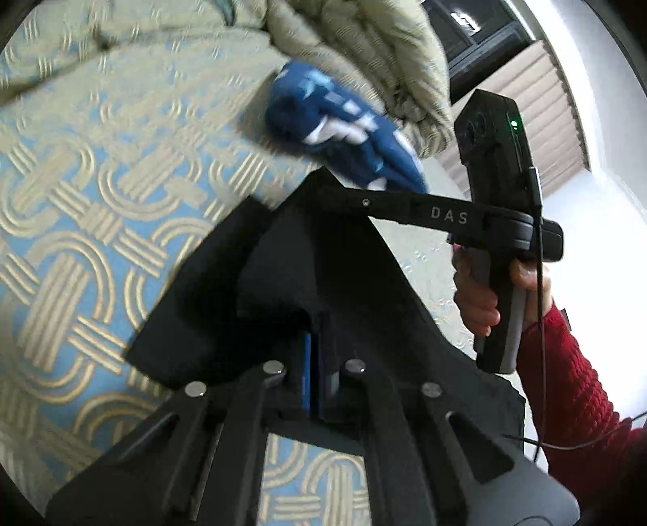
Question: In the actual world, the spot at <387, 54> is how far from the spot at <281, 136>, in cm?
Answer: That's roughly 50.2 cm.

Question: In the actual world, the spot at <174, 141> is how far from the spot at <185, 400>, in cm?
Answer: That's roughly 18.4 cm.

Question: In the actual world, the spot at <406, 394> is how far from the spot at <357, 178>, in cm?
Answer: That's roughly 29.7 cm.

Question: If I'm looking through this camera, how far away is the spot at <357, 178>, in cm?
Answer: It's roughly 32.2 cm from the lens.

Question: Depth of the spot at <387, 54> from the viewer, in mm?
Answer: Roughly 469 mm.

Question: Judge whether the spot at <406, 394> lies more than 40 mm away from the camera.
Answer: Yes

